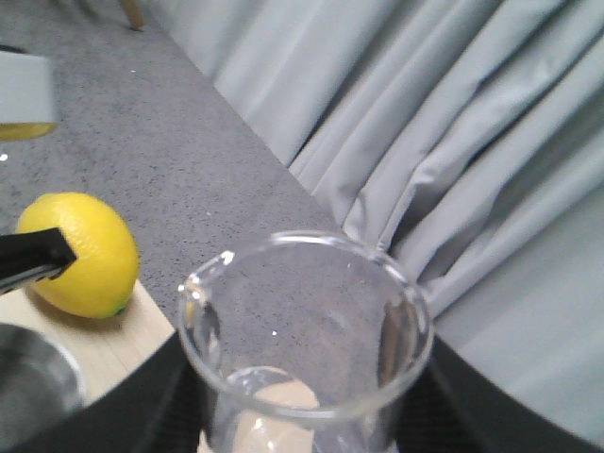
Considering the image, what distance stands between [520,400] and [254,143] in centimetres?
46.8

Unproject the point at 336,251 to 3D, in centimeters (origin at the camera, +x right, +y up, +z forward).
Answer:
(0.7, -0.8, 10.8)

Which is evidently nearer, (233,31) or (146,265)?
(146,265)

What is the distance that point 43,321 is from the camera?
0.29 meters

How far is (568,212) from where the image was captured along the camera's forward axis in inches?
19.71

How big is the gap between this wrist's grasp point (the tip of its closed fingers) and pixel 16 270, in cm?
13.6

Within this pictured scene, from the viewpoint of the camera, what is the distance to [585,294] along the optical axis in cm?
50.4

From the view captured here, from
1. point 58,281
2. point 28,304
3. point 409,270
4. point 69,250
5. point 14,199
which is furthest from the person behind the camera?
point 409,270

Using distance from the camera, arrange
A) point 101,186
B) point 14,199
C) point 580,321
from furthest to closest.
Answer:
1. point 580,321
2. point 101,186
3. point 14,199

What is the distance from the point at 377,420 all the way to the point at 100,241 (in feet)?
0.79

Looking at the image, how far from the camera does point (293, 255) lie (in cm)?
10.9

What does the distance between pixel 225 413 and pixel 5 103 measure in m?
0.10

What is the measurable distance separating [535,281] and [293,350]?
490mm

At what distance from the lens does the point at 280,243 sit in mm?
107

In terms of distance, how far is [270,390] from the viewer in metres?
0.13

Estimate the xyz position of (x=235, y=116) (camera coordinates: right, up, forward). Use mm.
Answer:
(-104, 148, 687)

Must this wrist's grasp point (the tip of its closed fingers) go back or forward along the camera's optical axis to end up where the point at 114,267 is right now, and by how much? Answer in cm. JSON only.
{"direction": "forward", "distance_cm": 16.5}

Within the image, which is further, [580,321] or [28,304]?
[580,321]

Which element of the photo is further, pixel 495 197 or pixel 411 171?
pixel 411 171

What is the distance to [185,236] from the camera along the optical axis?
1.470 ft

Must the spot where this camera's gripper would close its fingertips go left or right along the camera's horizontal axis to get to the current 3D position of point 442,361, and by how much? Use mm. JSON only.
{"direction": "right", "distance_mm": 25}

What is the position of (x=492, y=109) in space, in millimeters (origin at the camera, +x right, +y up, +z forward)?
(194, 111, 483)

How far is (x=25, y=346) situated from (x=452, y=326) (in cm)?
54.1

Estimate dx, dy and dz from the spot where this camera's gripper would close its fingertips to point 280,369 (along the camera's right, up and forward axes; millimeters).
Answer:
(-8, -11, 13)

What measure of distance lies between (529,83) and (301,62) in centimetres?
28.8

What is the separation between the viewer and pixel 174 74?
2.195 feet

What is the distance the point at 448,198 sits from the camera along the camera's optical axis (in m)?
0.53
